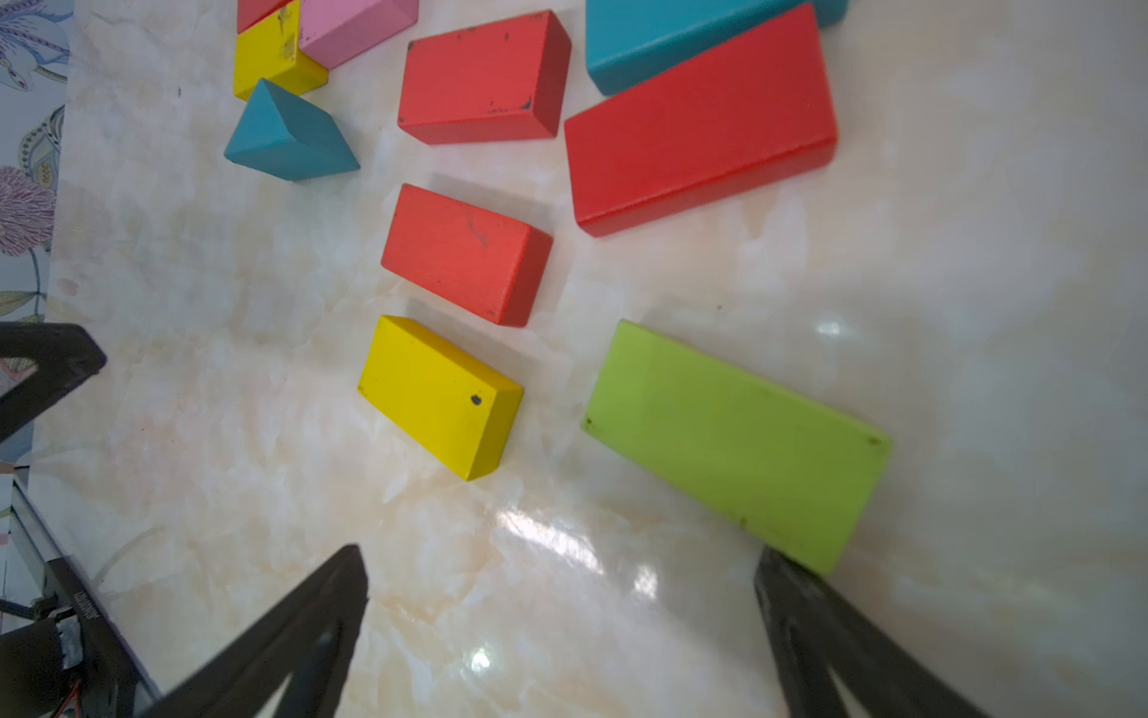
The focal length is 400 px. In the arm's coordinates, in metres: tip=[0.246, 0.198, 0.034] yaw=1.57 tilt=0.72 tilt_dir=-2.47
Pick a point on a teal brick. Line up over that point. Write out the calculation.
Teal brick: pixel (289, 140)
Going straight down, the gripper lands at: (606, 535)
Offset right in the image ~ -0.123 m
Offset up in the image ~ 0.130 m
Image right, in the arm's axes = (cos(yaw), sin(yaw)) = (cos(1.57), sin(1.57)) = (0.001, 1.000)
Image up, in the arm's axes = (-sin(yaw), cos(yaw)) = (-1.000, 0.001)
Move = offset right * image right + offset up * image up = -0.123 * (0.001, 1.000) + 0.130 * (-1.000, 0.001) = (-0.130, -0.123) m
New position = tip + move = (0.246, 0.198) + (-0.130, -0.123) = (0.116, 0.075) m
Length of the move = sqrt((-0.130)**2 + (-0.123)**2) = 0.179 m
Already lined up (within 0.02 m)? 0.179 >= 0.02, so no
